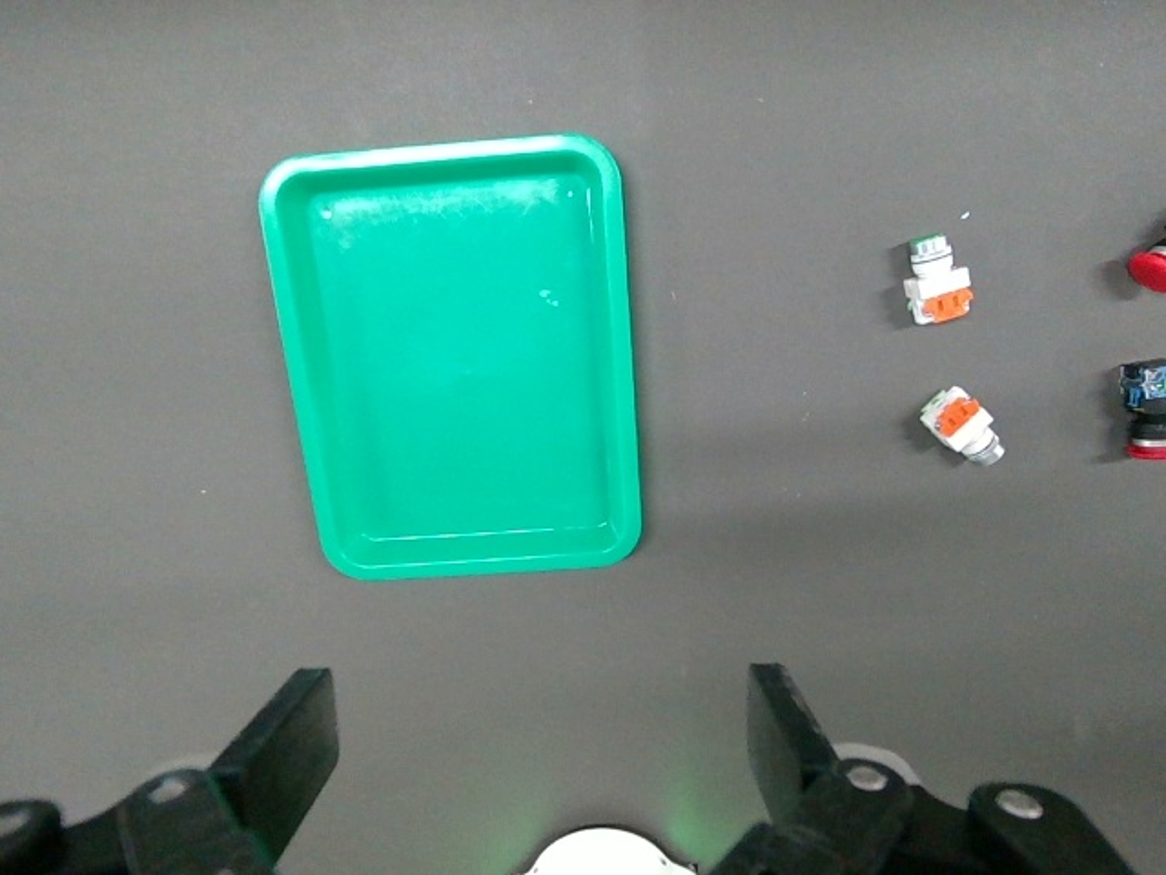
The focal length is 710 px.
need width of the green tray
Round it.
roughly 26 cm

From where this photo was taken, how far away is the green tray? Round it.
roughly 55 cm

